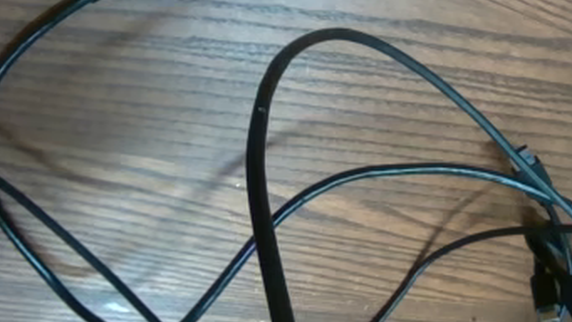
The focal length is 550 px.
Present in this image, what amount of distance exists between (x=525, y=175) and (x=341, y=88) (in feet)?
0.428

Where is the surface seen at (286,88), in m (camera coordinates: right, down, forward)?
(0.001, -0.035, 0.271)

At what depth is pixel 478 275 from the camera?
1.117ft

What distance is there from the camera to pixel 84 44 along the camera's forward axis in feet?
0.801

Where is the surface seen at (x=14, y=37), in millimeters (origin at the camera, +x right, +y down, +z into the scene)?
(-110, -50, 237)

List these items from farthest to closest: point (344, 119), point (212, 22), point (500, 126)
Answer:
point (500, 126), point (344, 119), point (212, 22)

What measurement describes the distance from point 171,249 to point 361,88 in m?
0.127

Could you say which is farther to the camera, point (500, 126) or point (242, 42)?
point (500, 126)

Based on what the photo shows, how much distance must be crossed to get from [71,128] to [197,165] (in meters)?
0.058

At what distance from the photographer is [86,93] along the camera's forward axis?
0.250m

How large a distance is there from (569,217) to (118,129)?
0.281 meters

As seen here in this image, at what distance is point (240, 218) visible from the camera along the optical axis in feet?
0.942

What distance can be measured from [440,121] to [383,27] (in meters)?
0.062

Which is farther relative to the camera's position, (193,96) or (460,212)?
(460,212)

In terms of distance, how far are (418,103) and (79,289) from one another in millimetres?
199

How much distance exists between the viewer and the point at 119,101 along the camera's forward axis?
0.837 ft

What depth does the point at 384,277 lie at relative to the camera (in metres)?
0.323

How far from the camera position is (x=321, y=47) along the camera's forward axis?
0.880ft

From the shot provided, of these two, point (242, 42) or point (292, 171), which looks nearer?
point (242, 42)

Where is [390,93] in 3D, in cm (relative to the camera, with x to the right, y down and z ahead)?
(5.5, -3.5, 28.5)

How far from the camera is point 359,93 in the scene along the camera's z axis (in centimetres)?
28.1

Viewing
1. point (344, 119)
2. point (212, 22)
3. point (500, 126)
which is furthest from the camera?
point (500, 126)

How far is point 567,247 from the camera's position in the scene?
337 mm
